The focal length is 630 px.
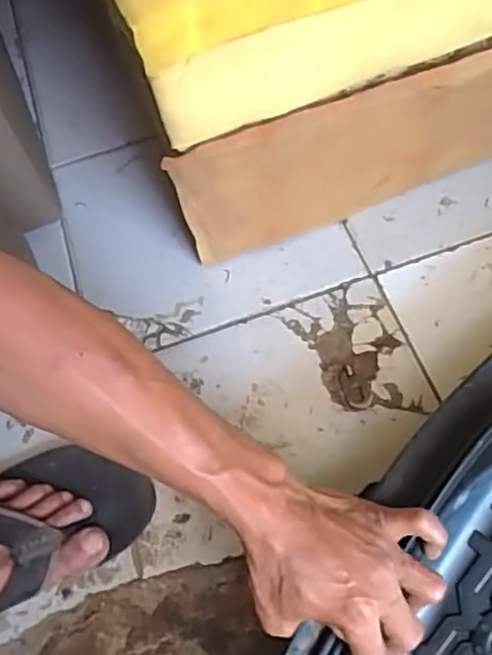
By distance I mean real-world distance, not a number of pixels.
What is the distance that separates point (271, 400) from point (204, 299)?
13.4cm

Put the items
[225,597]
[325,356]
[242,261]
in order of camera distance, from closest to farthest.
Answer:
[225,597] → [325,356] → [242,261]

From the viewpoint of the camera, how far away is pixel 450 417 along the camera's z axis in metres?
0.478

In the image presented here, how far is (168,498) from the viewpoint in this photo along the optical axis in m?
0.548

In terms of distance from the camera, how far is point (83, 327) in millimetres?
358

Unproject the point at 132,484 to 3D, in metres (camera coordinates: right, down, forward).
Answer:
(-0.098, 0.138, 0.562)

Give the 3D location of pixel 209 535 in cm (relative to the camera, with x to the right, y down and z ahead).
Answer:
(-2.9, 17.6, 53.4)

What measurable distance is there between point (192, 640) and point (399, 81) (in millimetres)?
495

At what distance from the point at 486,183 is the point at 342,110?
0.237m

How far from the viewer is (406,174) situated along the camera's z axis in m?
0.634

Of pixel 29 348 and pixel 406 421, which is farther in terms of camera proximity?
pixel 406 421

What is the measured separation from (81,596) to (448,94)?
53.7 centimetres

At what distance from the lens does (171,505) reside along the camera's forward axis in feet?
1.794

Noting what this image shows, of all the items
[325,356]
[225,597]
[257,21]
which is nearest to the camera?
[257,21]

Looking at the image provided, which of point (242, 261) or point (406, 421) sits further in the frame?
point (242, 261)

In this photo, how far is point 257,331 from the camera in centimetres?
62.3

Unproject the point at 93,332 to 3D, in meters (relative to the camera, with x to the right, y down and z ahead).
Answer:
(-0.084, 0.003, 0.360)

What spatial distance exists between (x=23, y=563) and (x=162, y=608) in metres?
0.115

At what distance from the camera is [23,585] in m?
0.496

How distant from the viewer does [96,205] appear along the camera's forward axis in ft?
2.404

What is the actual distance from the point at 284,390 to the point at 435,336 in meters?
0.154

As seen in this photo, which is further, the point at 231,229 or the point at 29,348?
the point at 231,229

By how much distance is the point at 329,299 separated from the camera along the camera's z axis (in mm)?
632
